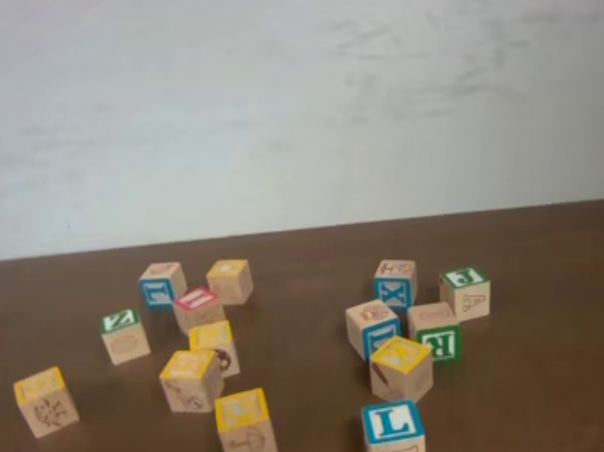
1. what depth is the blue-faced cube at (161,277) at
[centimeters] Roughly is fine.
Around 52 centimetres
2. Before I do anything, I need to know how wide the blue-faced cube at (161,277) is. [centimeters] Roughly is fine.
Around 4 centimetres
